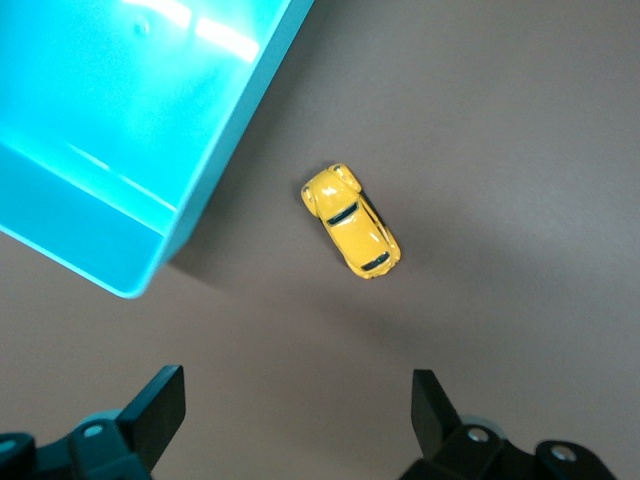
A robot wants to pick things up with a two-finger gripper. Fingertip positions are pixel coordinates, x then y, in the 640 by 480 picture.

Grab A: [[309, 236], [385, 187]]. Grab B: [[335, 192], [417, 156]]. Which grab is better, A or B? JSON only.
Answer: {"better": "A", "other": "finger_hits_object"}

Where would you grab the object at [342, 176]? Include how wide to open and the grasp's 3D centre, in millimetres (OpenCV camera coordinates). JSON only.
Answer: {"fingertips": [[322, 243], [382, 203]], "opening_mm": 64, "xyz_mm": [26, -18, 344]}

